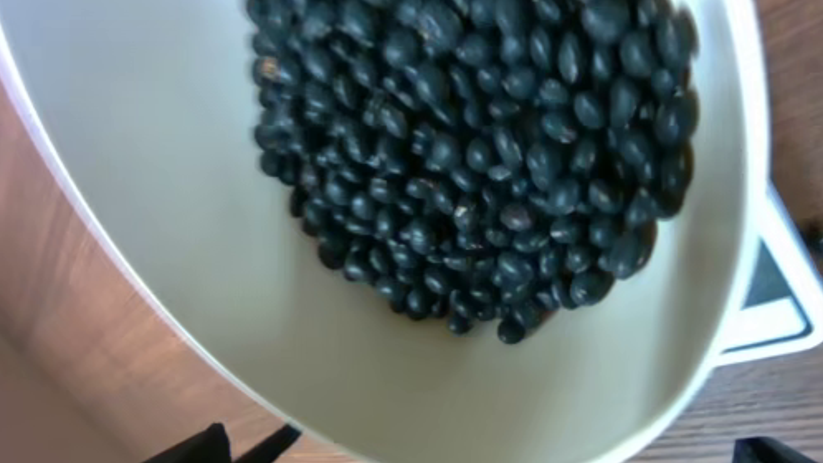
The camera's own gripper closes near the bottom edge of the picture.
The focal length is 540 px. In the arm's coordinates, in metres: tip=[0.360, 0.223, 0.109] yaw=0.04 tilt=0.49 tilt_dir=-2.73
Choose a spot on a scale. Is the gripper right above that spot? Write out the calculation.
Scale: pixel (780, 324)
Where the gripper would land: (591, 279)
Error right in the image ≈ 0.051 m
Error up in the image ≈ -0.027 m
Image right, in the arm's axes = (cos(yaw), sin(yaw)) = (cos(0.04), sin(0.04)) = (0.999, 0.040)
Image up, in the arm's axes = (-sin(yaw), cos(yaw)) = (-0.040, 0.999)
Move = error right × image right + error up × image up = 0.051 × (0.999, 0.040) + (-0.027) × (-0.040, 0.999) = (0.052, -0.025) m
Goal = tip + move = (0.360, 0.223) + (0.052, -0.025) = (0.412, 0.198) m
Length of the move = √(0.052² + (-0.025)²) = 0.058 m
Lined up (within 0.02 m)? 0.058 ≥ 0.02, so no
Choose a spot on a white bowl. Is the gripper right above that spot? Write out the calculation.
White bowl: pixel (476, 414)
Where the gripper would land: (591, 279)
Error right in the image ≈ -0.020 m
Error up in the image ≈ -0.034 m
Image right, in the arm's axes = (cos(yaw), sin(yaw)) = (cos(0.04), sin(0.04)) = (0.999, 0.040)
Image up, in the arm's axes = (-sin(yaw), cos(yaw)) = (-0.040, 0.999)
Move = error right × image right + error up × image up = -0.020 × (0.999, 0.040) + (-0.034) × (-0.040, 0.999) = (-0.019, -0.035) m
Goal = tip + move = (0.360, 0.223) + (-0.019, -0.035) = (0.341, 0.188) m
Length of the move = √((-0.019)² + (-0.035)²) = 0.040 m
Lined up (within 0.02 m)? 0.040 ≥ 0.02, so no
